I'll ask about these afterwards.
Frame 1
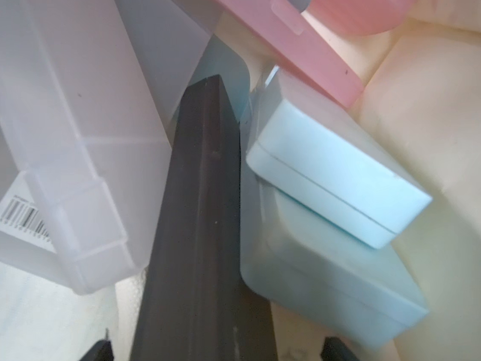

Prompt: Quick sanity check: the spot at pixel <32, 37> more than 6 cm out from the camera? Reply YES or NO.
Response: YES

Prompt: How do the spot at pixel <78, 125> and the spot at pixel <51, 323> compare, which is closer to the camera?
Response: the spot at pixel <78, 125>

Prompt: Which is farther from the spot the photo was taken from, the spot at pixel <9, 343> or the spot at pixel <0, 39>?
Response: the spot at pixel <9, 343>

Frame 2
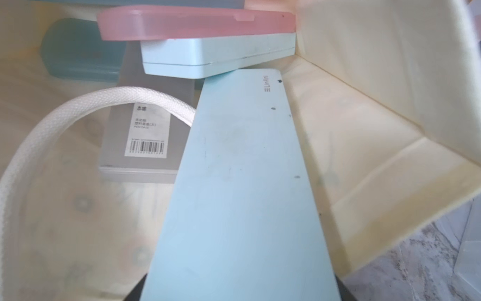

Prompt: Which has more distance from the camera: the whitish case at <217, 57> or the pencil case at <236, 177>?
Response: the whitish case

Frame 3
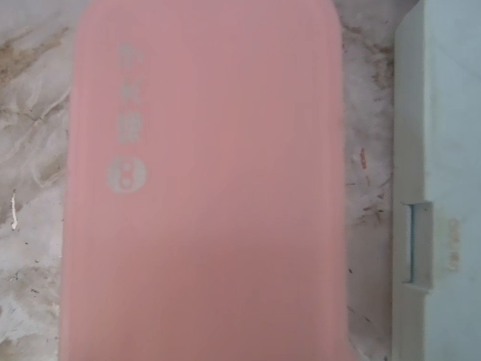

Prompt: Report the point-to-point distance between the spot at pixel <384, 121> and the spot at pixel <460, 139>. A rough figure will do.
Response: 3 cm

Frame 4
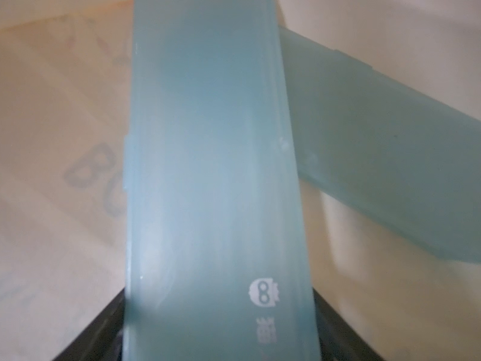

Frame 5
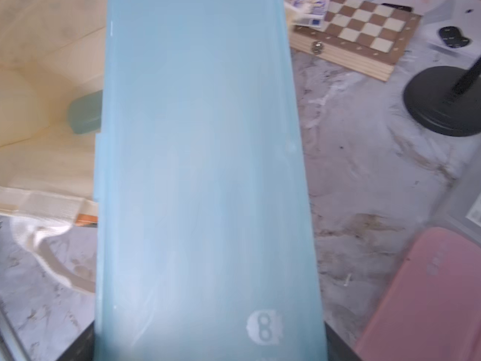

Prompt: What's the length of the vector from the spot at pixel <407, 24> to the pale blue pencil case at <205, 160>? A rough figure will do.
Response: 51 cm

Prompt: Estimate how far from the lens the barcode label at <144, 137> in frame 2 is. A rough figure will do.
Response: 17 cm

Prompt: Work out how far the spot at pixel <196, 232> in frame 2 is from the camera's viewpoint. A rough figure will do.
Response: 9 cm

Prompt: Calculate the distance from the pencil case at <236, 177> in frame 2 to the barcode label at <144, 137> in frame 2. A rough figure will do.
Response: 9 cm

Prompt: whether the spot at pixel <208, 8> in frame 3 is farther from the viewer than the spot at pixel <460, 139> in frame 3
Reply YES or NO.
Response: NO

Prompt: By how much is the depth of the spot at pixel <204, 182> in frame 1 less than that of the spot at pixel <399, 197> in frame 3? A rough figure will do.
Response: 5 cm

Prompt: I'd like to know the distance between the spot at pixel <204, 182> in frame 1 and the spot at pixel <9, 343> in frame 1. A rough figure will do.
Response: 11 cm

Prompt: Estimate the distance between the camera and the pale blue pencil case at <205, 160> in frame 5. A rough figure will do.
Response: 9 cm

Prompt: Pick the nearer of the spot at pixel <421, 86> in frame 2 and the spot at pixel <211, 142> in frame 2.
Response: the spot at pixel <421, 86> in frame 2

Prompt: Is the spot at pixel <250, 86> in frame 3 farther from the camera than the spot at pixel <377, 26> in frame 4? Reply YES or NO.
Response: NO

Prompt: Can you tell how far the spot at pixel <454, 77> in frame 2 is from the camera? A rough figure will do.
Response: 7 cm

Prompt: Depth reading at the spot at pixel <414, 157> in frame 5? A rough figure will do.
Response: 37 cm

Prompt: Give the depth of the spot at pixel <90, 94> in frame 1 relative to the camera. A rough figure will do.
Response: 11 cm

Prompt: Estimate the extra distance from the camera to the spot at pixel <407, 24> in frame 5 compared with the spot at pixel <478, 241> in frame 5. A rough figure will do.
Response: 14 cm

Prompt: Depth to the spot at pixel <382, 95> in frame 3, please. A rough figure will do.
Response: 16 cm

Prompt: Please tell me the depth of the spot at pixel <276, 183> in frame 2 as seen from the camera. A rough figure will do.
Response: 11 cm

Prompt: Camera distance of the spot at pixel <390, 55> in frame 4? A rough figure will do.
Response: 16 cm

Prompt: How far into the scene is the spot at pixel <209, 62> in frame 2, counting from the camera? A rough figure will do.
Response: 16 cm

